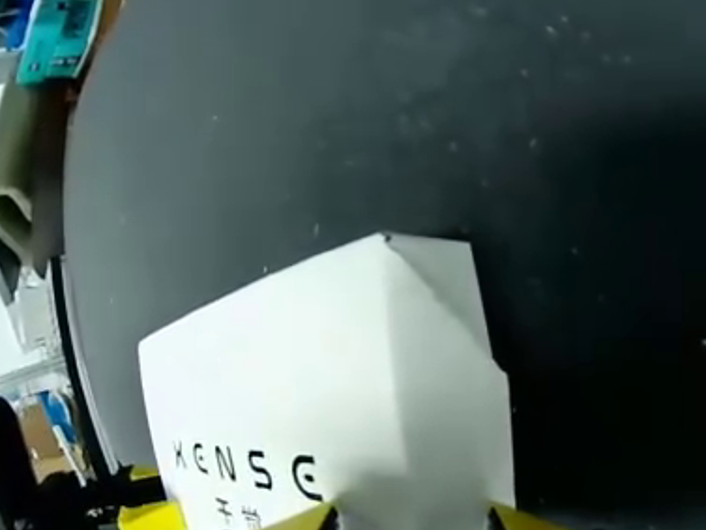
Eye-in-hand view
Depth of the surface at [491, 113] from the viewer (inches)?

About 4.4in.

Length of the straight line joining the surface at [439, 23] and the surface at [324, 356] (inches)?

About 4.8in.

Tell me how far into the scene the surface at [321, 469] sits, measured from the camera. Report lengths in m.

About 0.099m.

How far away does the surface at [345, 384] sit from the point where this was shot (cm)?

About 9.5cm.

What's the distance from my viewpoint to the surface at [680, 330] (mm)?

About 78mm.

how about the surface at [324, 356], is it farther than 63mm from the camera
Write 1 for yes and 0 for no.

1

